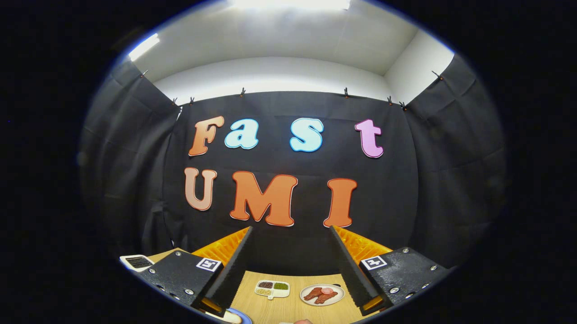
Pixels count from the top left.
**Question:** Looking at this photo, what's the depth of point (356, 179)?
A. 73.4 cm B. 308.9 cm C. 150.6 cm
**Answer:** A

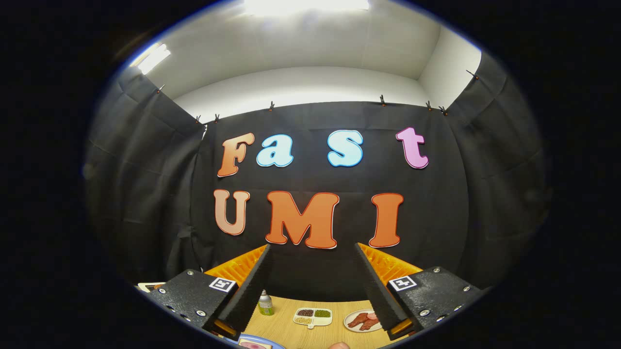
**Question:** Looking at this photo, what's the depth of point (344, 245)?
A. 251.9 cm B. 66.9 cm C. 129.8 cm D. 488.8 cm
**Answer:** B

